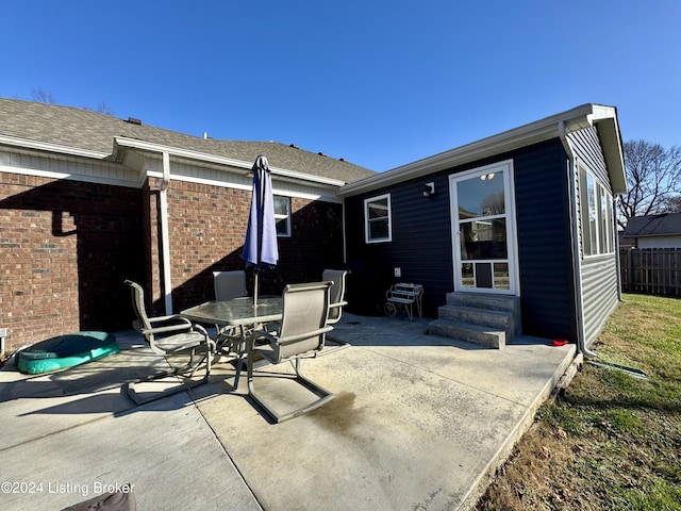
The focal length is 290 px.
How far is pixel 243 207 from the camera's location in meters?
6.27

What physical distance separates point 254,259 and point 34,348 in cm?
320

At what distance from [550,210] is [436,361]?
2878mm

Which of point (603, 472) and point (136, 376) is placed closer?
point (603, 472)

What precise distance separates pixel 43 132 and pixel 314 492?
285 inches

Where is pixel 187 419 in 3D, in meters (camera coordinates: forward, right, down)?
(2.44, -1.29, 1.39)

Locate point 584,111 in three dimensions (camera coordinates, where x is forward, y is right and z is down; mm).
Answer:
(3721, 3154, -1862)

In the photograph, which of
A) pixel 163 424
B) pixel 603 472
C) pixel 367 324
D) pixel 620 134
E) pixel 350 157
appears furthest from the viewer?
pixel 350 157

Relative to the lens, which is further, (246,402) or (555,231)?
(555,231)

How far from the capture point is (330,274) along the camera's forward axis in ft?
16.0

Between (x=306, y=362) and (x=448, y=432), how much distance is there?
6.68 feet

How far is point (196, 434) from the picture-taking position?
2.22 meters

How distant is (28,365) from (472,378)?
17.4ft

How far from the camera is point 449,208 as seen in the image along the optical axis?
18.5 ft

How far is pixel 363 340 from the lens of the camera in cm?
468

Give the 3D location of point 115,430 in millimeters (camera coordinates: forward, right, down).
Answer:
(2293, -1791, 1393)

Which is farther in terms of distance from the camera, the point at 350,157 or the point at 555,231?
the point at 350,157

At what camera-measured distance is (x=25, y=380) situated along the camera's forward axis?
338 cm

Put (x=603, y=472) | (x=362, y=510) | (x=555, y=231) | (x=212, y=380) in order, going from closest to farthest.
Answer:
1. (x=362, y=510)
2. (x=603, y=472)
3. (x=212, y=380)
4. (x=555, y=231)

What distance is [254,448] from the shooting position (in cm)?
204

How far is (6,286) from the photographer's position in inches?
181

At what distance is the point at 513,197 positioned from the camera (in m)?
4.72

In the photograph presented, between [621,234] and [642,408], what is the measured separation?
26284 millimetres
